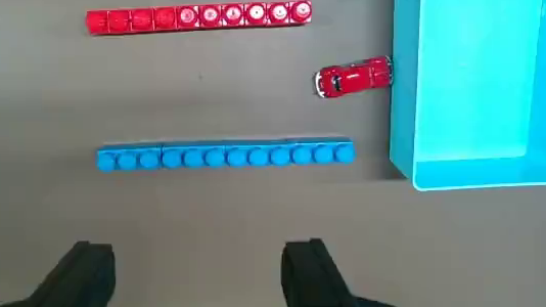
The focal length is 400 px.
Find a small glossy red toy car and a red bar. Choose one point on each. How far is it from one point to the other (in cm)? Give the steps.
Small glossy red toy car: pixel (340, 80), depth ~ 56.9 cm
Red bar: pixel (255, 13), depth ~ 53.4 cm
Gap in the image plane ~ 15.3 cm
Depth gap = 56.9 - 53.4 = 3.5 cm
Total distance = sqrt(gap in the image plane**2 + depth gap**2) = sqrt(15.3**2 + 3.5**2) = 15.7 cm
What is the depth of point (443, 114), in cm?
60.9
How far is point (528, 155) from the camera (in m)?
0.613
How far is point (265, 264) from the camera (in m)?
0.660
